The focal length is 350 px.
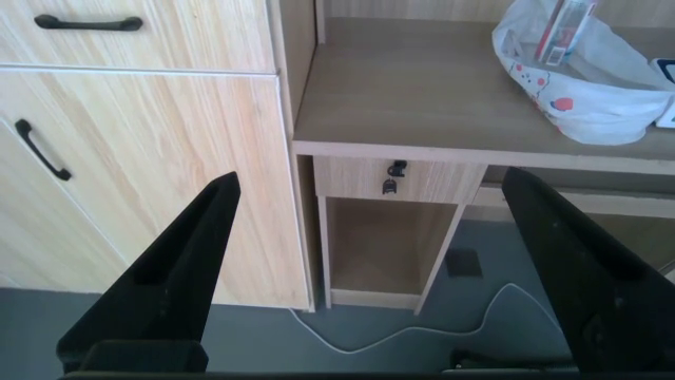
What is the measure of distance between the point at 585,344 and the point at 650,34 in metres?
1.072

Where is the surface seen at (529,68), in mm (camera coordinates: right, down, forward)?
(310, -211, 550)

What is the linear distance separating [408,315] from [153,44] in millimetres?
956

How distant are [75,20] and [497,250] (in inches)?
48.74

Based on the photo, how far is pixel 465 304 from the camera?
1088 millimetres

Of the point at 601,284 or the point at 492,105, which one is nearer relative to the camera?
the point at 601,284

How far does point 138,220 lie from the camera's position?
28.10 inches

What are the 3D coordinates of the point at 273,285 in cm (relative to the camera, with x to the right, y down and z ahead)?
(-16.3, 22.3, 90.3)

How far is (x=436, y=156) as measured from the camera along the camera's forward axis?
0.548m

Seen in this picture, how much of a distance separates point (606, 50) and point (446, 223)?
42.3cm

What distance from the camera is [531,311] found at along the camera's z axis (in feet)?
3.523

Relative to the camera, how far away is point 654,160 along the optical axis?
0.528 metres

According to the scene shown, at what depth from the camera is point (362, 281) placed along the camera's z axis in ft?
3.355

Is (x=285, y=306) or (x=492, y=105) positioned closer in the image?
(x=492, y=105)

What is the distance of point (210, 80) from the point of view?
0.469 metres

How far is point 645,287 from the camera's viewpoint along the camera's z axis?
0.249ft

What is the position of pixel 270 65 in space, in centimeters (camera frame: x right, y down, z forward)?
(-8.6, -17.5, 45.2)

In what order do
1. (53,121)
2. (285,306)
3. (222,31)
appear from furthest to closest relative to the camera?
(285,306) → (53,121) → (222,31)

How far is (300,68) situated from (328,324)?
764 millimetres

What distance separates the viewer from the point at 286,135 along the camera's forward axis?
21.24 inches

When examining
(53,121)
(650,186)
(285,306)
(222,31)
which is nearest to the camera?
(222,31)

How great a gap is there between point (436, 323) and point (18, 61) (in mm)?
1093

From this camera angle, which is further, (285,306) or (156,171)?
(285,306)
